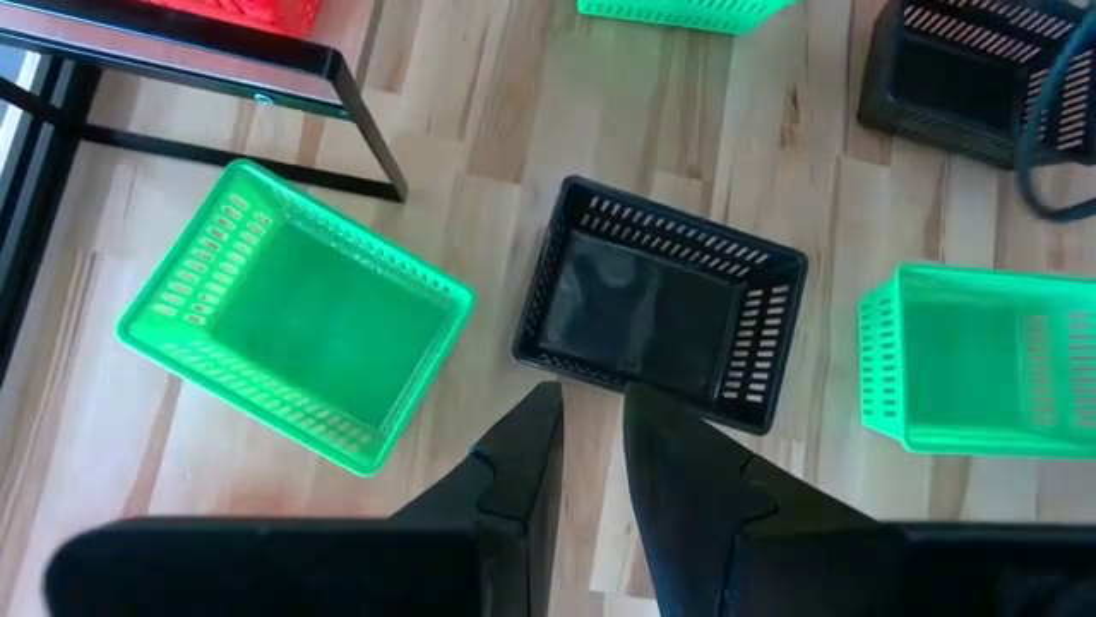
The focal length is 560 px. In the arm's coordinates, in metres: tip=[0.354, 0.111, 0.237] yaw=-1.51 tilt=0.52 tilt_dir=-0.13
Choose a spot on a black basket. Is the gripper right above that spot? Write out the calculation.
Black basket: pixel (663, 299)
Going straight down, the gripper lands at: (529, 406)
Offset right in the image ~ 0.090 m
Offset up in the image ~ 0.071 m
Image right, in the arm's axes = (cos(yaw), sin(yaw)) = (cos(-1.51), sin(-1.51)) = (0.061, -0.998)
Image up, in the arm's axes = (-sin(yaw), cos(yaw)) = (0.998, 0.061)
Move = offset right * image right + offset up * image up = 0.090 * (0.061, -0.998) + 0.071 * (0.998, 0.061) = (0.076, -0.085) m
Goal = tip + move = (0.354, 0.111) + (0.076, -0.085) = (0.430, 0.026) m
Distance to move = sqrt(0.076**2 + (-0.085)**2) = 0.114 m
Lined up (within 0.02 m)? 0.114 >= 0.02, so no
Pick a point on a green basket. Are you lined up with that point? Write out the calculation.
Green basket: pixel (291, 314)
Going straight down, the gripper lands at: (529, 406)
Offset right in the image ~ -0.149 m
Offset up in the image ~ 0.057 m
Image right, in the arm's axes = (cos(yaw), sin(yaw)) = (cos(-1.51), sin(-1.51)) = (0.061, -0.998)
Image up, in the arm's axes = (-sin(yaw), cos(yaw)) = (0.998, 0.061)
Move = offset right * image right + offset up * image up = -0.149 * (0.061, -0.998) + 0.057 * (0.998, 0.061) = (0.048, 0.152) m
Goal = tip + move = (0.354, 0.111) + (0.048, 0.152) = (0.402, 0.263) m
Distance to move = sqrt(0.048**2 + 0.152**2) = 0.159 m
Lined up (within 0.02 m)? 0.159 >= 0.02, so no
